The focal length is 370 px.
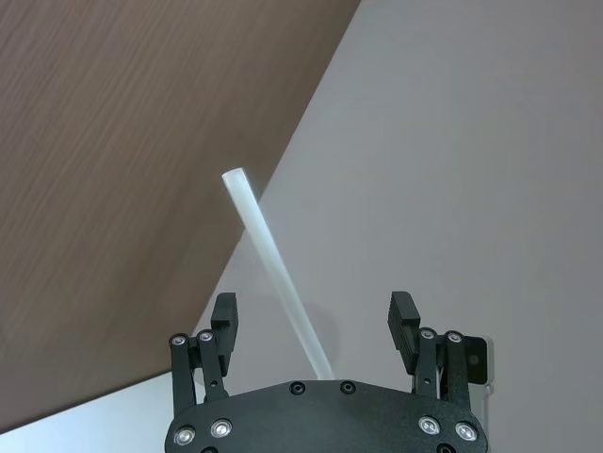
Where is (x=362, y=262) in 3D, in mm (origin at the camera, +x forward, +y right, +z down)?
(721, 120, 67)

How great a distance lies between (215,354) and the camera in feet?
0.503

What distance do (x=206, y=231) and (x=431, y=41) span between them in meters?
0.583

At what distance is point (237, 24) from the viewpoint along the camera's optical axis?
1.587ft

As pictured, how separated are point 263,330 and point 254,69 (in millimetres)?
491

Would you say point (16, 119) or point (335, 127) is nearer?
point (16, 119)

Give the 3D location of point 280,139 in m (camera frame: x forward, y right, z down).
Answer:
(0.754, -0.041, -0.181)

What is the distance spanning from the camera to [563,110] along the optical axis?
0.650 meters

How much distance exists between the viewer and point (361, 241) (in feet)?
2.389

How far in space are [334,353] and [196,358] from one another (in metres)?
0.600

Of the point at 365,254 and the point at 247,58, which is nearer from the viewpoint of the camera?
the point at 247,58

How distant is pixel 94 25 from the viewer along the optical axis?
1.030 feet

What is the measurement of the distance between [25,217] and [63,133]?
0.085m

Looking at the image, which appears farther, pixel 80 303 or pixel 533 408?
pixel 533 408

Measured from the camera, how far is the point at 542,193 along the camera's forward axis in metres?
0.640

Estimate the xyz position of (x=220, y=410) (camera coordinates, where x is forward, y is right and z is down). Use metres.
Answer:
(0.123, -0.027, 0.061)

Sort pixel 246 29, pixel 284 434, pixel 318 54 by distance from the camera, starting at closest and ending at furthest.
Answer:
pixel 284 434, pixel 246 29, pixel 318 54

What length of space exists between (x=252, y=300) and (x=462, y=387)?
2.161 ft

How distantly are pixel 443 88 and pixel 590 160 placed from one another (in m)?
0.284

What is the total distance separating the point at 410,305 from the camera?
6.67 inches

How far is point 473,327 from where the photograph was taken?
0.639 metres

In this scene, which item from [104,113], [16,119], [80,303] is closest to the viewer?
[16,119]

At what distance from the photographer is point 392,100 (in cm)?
74.6
